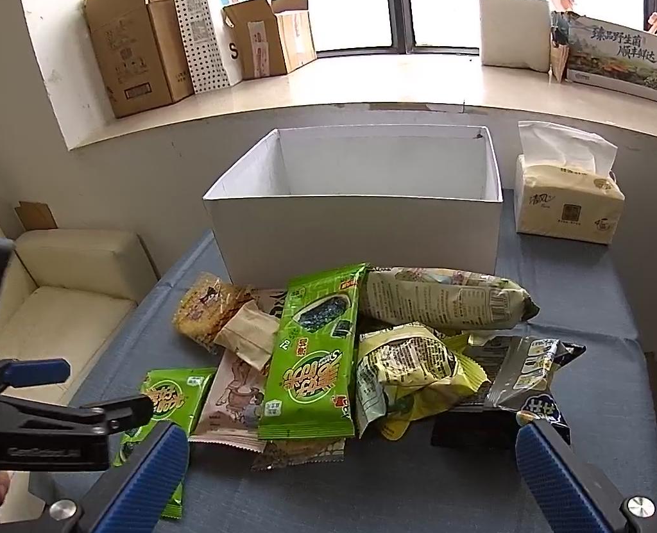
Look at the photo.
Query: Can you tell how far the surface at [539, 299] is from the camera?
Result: about 14.5 in
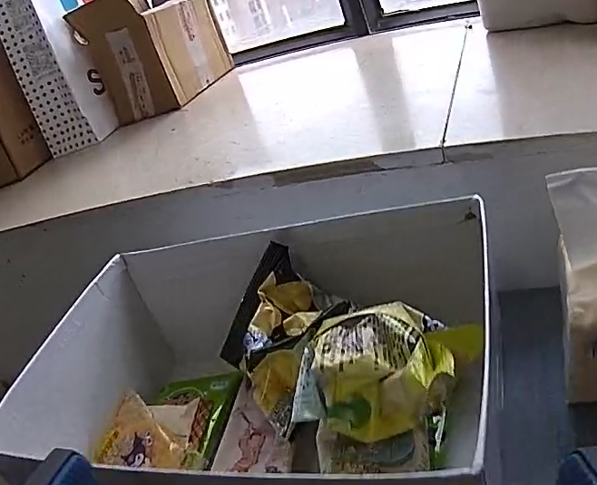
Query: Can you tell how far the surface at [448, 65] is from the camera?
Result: about 23.2 in
